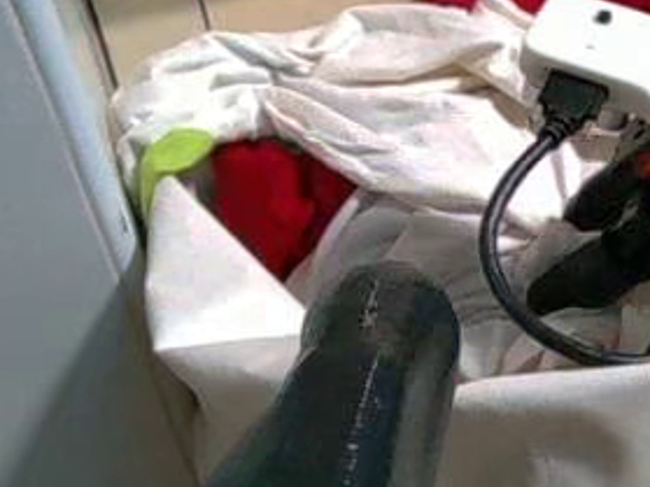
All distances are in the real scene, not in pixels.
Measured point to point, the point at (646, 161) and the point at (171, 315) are 0.180 metres apart.
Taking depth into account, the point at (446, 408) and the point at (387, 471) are 0.030 metres apart.
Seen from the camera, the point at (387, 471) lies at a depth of 0.068 metres.
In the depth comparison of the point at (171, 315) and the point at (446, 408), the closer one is the point at (446, 408).
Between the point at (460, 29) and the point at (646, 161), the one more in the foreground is the point at (646, 161).
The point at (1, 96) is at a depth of 0.345 metres.
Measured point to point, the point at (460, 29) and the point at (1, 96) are 0.227 metres apart.
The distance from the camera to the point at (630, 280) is 0.356 metres.
